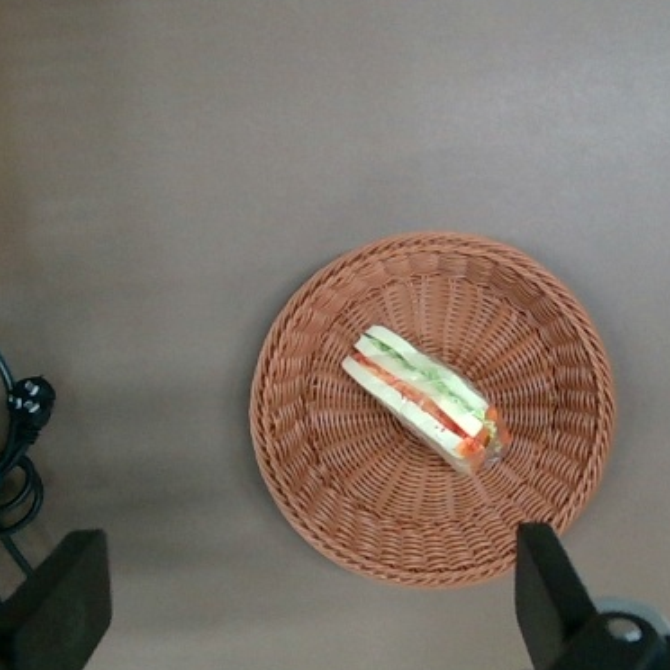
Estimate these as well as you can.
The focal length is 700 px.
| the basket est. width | 29.4 cm |
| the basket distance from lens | 60.7 cm |
